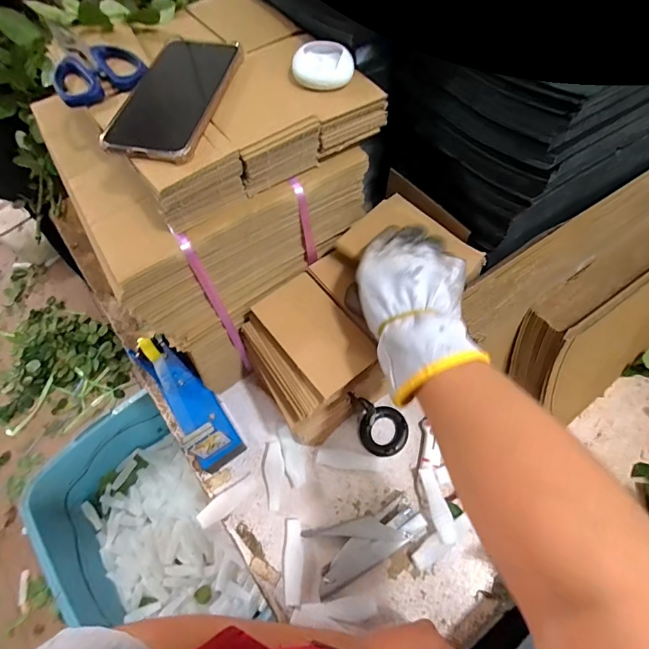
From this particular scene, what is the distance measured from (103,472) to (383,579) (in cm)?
99.2

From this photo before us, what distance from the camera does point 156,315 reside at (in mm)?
400

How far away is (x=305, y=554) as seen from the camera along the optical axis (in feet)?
1.598

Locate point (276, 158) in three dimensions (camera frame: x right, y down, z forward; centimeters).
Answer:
(-4.4, -15.2, 35.7)

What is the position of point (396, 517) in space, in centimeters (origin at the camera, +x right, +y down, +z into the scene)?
(9.0, 24.2, 48.8)

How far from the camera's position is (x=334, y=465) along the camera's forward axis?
53.7 cm

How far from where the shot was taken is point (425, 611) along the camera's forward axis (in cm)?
45.9

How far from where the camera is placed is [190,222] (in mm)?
356

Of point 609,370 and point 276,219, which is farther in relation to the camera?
point 609,370

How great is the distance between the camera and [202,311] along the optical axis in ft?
1.406

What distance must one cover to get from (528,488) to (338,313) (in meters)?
0.266

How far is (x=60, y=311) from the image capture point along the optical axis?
1779 mm

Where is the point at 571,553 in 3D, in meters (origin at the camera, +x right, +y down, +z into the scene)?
(0.116, 0.108, 0.183)

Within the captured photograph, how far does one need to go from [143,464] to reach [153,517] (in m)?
0.176

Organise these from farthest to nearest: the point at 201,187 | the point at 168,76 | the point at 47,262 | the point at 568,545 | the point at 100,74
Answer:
1. the point at 47,262
2. the point at 168,76
3. the point at 100,74
4. the point at 201,187
5. the point at 568,545

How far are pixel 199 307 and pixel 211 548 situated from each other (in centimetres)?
83.3

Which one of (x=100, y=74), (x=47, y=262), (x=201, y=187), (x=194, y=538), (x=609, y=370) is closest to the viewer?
(x=201, y=187)

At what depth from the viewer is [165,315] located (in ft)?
1.329

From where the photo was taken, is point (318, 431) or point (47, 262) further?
point (47, 262)

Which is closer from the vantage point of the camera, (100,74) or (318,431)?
(100,74)

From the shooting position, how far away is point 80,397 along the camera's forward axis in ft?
4.957

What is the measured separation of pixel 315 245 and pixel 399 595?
1.417ft

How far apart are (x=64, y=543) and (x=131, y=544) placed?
0.508ft
